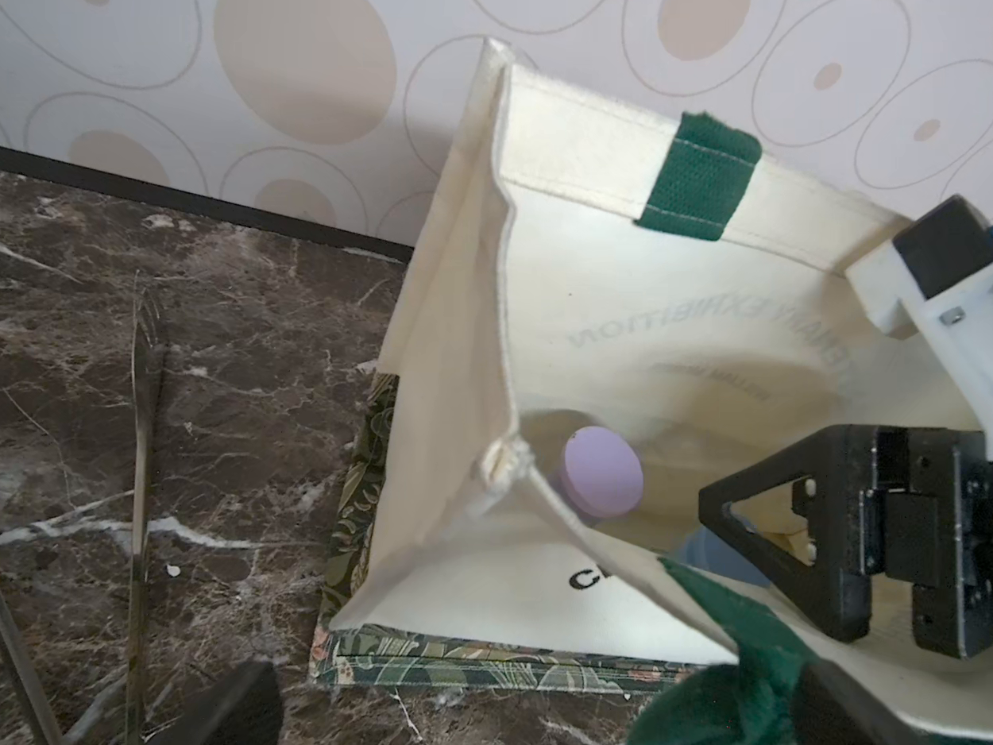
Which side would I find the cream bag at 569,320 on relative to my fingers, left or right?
right
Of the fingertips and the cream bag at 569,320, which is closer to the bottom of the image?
the fingertips
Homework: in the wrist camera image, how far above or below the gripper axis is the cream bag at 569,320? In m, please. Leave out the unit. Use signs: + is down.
-0.007
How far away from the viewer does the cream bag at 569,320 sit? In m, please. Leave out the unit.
0.235
